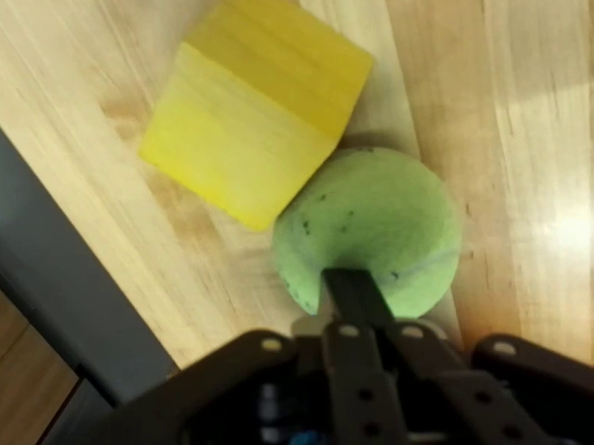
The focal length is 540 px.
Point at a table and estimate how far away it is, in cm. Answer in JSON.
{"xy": [541, 153], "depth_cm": 18.6}
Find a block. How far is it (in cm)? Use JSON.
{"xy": [261, 112], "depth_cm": 15.0}
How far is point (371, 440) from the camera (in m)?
0.084
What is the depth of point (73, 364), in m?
2.759
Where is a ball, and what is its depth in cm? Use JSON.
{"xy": [382, 212], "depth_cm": 16.4}
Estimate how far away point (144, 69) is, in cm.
22.2
